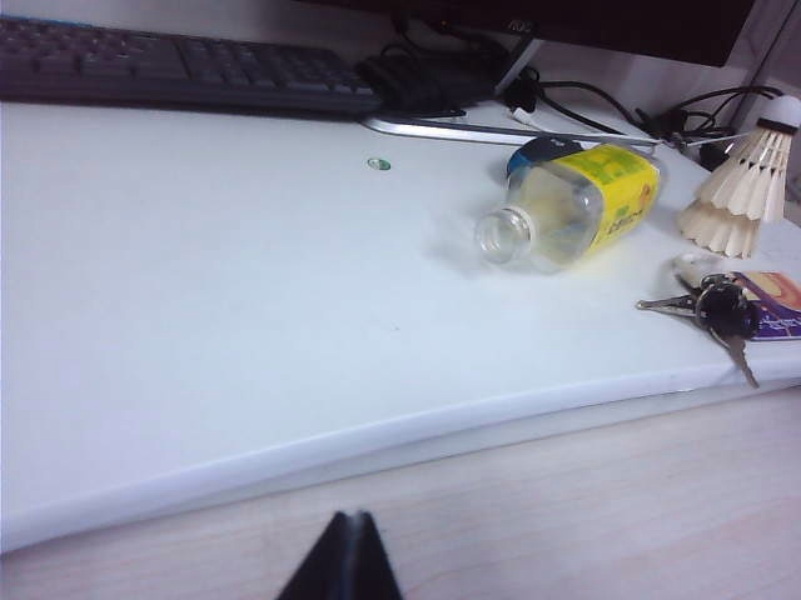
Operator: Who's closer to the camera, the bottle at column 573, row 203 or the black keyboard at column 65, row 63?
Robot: The bottle.
